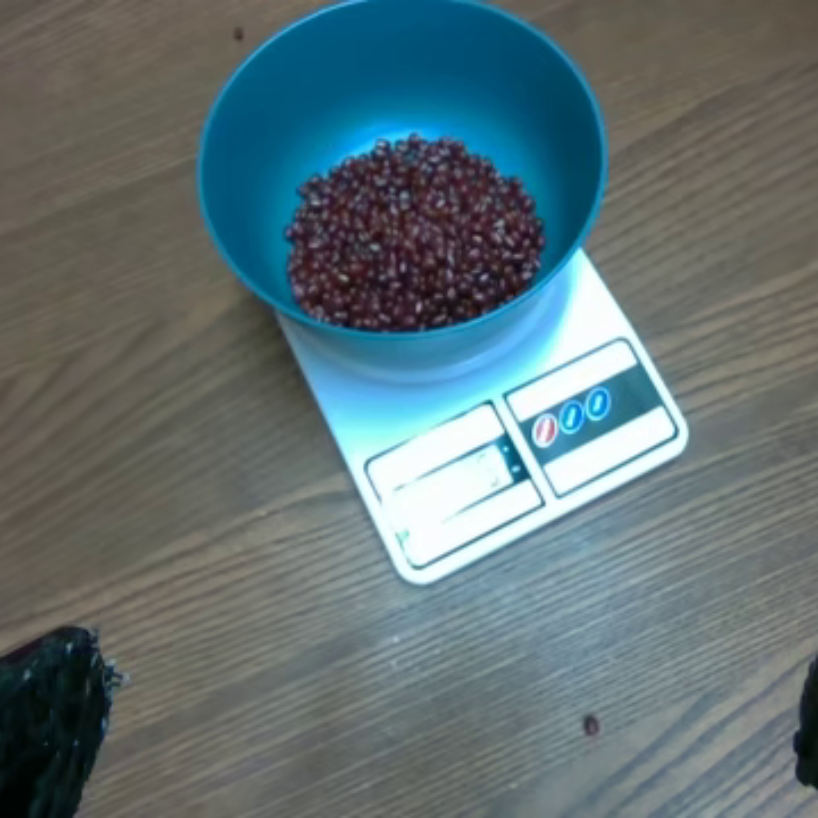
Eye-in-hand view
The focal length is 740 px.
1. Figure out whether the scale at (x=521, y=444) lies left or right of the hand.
That's right.
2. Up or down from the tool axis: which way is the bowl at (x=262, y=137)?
It's up.
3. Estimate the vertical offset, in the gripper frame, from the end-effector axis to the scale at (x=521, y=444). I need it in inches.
Shift 3.7in down.
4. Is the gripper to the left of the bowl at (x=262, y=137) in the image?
no
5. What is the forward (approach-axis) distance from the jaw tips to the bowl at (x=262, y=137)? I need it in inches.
Roughly 11.3in ahead of the tips.
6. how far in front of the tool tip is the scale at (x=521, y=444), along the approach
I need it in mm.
235mm.
